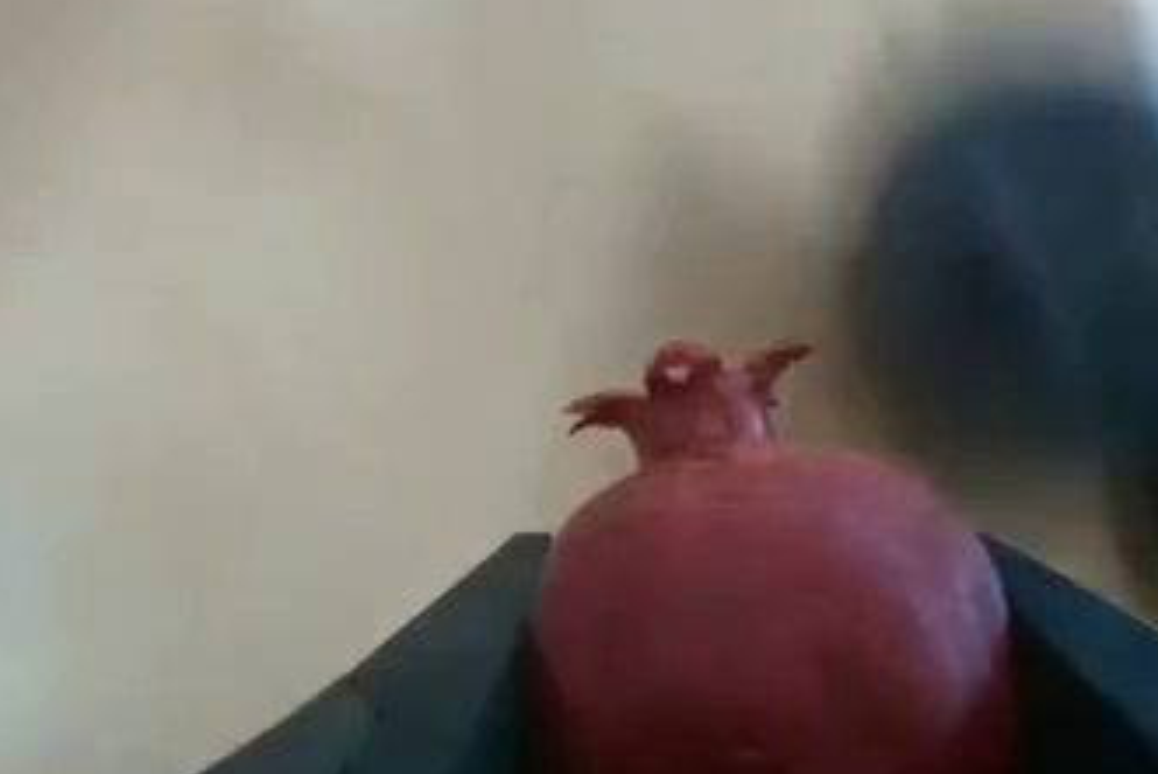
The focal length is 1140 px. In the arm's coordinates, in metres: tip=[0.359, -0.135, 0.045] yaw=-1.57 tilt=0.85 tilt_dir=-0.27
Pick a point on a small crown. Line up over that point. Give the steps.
Small crown: pixel (694, 411)
Where the gripper would land: (766, 587)
Offset right in the picture ≈ -0.012 m
Offset up in the picture ≈ 0.010 m
Picture right, in the arm's axes = (cos(yaw), sin(yaw)) = (cos(-1.57), sin(-1.57)) = (0.001, -1.000)
Picture up, in the arm's axes = (-sin(yaw), cos(yaw)) = (1.000, 0.001)
Move = offset right × picture right + offset up × picture up = -0.012 × (0.001, -1.000) + 0.010 × (1.000, 0.001) = (0.010, 0.012) m
New position = tip + move = (0.359, -0.135) + (0.010, 0.012) = (0.369, -0.123) m
Distance to move = √(0.010² + 0.012²) = 0.016 m
Lined up before moving (within 0.02 m)? 0.016 < 0.02, so yes
